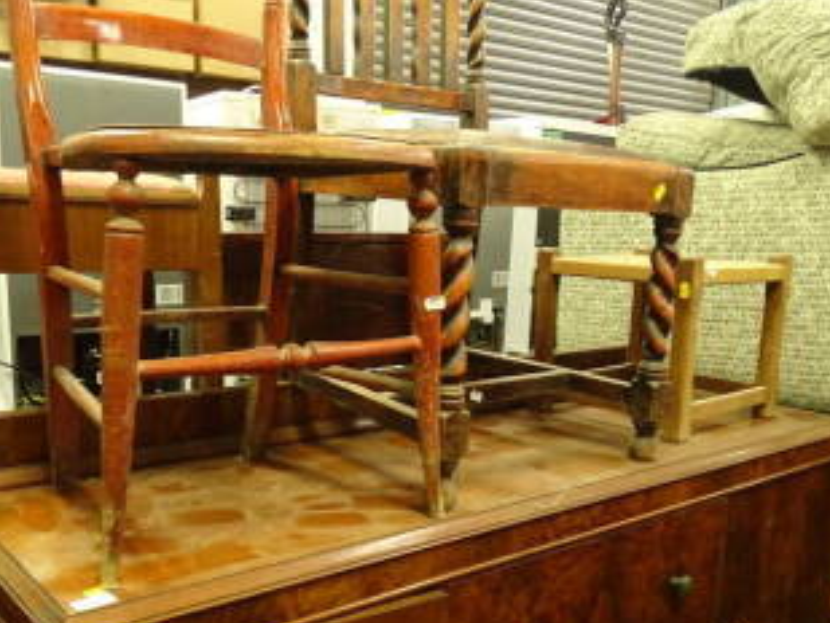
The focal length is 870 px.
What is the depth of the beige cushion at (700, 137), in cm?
172.0
